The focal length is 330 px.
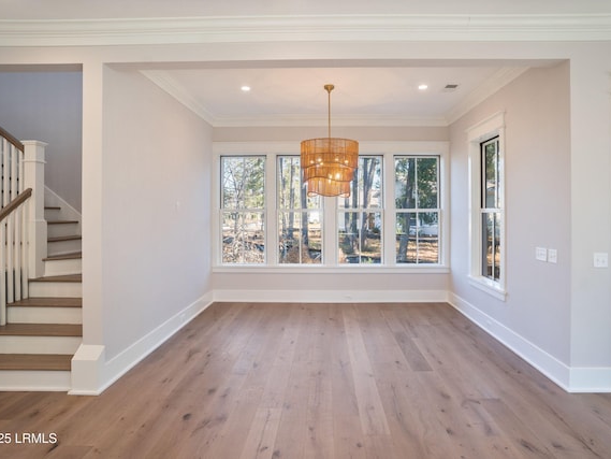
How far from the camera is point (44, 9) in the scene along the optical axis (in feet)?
8.35

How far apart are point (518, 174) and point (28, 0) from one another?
4468 millimetres

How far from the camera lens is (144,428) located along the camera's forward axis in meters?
2.18

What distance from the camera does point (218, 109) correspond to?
4.83 meters

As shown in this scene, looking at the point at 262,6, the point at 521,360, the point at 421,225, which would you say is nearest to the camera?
the point at 262,6

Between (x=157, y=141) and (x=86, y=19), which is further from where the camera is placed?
(x=157, y=141)

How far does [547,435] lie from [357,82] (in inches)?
142

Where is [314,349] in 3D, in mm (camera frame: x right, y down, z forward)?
(94, 1262, 3411)

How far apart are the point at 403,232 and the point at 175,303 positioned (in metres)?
3.58

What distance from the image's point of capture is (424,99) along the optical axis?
172 inches

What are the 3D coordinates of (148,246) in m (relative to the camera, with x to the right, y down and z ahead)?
(-1.63, 0.18, 3.44)

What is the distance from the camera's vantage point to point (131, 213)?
3.14 meters

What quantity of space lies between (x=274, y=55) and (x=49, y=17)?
1798 millimetres

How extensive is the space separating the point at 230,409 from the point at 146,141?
2657 mm

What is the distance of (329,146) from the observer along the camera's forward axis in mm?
3505

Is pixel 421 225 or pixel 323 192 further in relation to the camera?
pixel 421 225

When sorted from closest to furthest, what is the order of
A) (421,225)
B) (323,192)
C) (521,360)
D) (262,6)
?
(262,6) < (521,360) < (323,192) < (421,225)

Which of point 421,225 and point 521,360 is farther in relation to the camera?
point 421,225

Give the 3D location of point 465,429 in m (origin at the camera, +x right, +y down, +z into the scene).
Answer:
(1.05, 1.31, 2.10)

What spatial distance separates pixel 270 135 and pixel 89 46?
2804mm

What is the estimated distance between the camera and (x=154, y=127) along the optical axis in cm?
353

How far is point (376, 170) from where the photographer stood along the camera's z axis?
212 inches

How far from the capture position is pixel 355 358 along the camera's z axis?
10.5ft
